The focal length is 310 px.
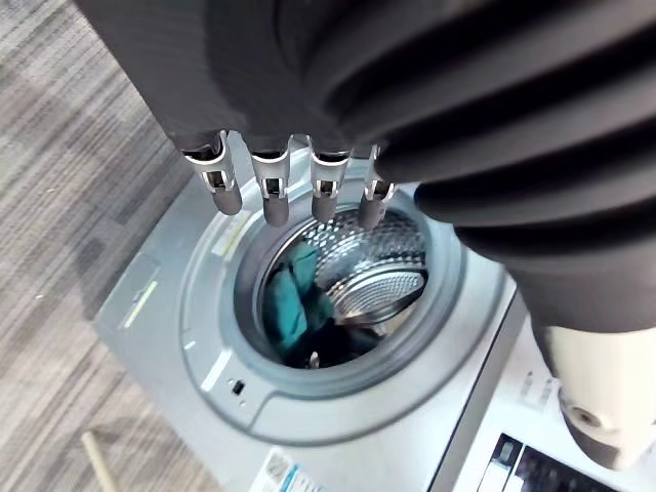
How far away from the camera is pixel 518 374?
0.241 meters

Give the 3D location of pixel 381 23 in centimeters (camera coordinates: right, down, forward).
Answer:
(0.7, -3.3, 4.3)

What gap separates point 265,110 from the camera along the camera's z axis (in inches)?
2.76

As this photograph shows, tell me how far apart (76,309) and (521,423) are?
2.498 ft

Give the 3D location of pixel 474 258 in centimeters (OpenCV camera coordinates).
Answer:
(14.0, 0.3, 31.1)

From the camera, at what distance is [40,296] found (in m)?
0.565

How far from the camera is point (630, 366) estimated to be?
0.093 meters

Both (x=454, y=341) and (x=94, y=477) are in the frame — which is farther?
(x=94, y=477)

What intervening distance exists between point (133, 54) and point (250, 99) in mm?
23

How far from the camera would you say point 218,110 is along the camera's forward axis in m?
0.074

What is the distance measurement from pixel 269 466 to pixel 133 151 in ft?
2.013

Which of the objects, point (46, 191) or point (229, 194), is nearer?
point (229, 194)

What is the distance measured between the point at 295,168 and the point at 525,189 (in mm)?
498

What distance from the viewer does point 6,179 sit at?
1.599 ft

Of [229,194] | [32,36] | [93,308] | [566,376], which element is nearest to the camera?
[566,376]

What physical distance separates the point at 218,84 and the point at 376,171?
40 mm

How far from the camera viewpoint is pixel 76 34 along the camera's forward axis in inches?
19.68

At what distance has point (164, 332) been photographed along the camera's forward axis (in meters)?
0.449

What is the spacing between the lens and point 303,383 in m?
0.325

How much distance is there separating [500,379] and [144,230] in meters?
0.703

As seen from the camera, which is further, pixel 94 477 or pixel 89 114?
pixel 94 477

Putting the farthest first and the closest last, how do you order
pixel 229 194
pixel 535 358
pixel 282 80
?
pixel 535 358 > pixel 229 194 > pixel 282 80

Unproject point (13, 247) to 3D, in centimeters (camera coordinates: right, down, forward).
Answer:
(-54.5, -1.5, 51.7)
